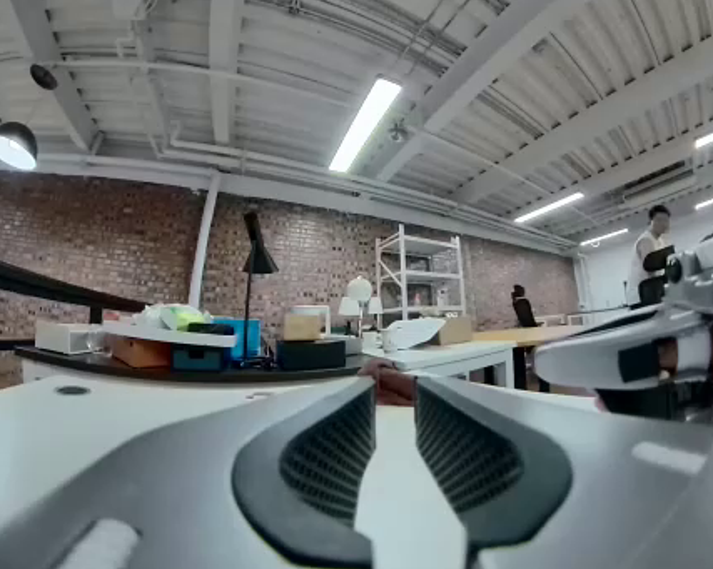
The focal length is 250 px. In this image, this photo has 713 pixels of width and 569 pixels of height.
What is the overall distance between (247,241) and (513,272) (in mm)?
4882

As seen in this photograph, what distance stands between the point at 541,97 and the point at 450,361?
2776 millimetres

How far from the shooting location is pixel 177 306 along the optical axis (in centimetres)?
75.3

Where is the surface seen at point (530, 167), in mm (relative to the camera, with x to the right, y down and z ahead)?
(2216, -1482, 2577)

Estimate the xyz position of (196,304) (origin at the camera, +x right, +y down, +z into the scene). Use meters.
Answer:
(-1.654, 0.233, 2.461)

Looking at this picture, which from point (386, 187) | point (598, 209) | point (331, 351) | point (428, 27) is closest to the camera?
point (331, 351)

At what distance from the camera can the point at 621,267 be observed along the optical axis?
3.840m

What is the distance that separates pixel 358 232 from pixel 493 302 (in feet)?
9.437

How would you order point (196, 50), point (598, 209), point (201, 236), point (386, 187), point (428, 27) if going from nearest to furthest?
point (428, 27)
point (196, 50)
point (201, 236)
point (386, 187)
point (598, 209)

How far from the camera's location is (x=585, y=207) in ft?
12.138

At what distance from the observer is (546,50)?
1229 mm

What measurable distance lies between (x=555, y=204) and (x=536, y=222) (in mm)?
1733

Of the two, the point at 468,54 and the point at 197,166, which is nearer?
the point at 468,54

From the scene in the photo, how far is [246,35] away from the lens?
4.640 feet

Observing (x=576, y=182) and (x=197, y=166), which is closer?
(x=197, y=166)

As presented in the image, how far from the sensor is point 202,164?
2.647m

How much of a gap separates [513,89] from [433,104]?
2.828ft

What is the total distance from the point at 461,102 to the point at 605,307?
5.900 meters

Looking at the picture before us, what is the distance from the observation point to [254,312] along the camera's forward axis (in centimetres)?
278.9

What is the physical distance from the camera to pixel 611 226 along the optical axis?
3.906m

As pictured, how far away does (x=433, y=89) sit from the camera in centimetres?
185.1

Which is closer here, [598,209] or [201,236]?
[201,236]

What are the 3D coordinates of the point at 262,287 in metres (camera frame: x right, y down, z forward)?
(-1.068, 0.049, 2.865)
